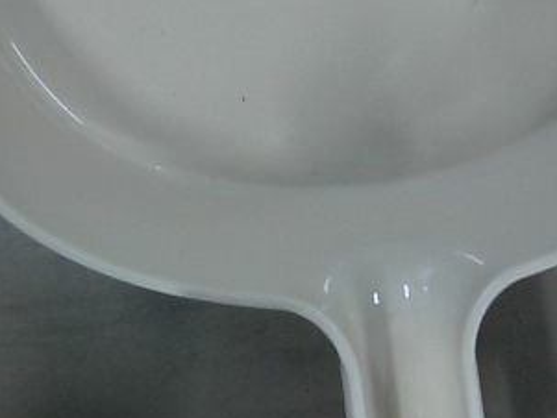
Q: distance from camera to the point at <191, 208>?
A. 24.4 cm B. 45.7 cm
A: A
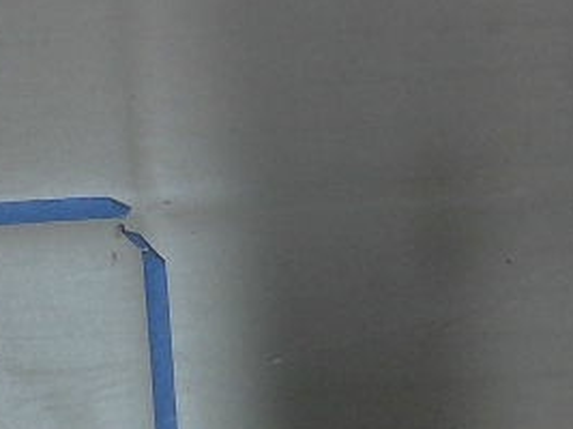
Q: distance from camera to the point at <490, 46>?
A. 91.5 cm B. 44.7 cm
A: B
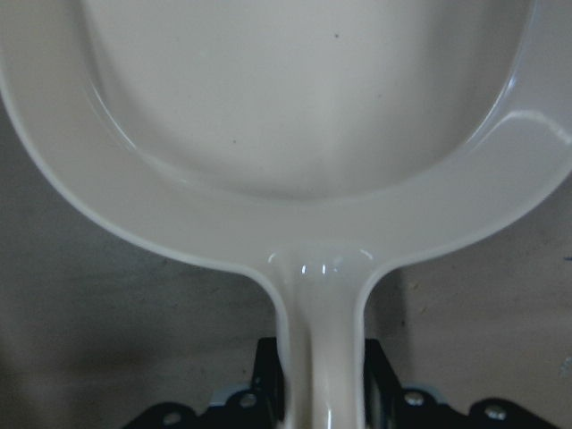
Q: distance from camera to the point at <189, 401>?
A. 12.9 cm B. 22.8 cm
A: B
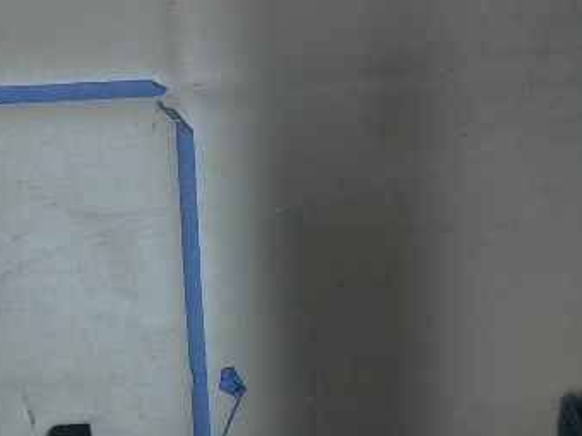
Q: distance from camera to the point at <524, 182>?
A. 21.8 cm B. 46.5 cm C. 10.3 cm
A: B
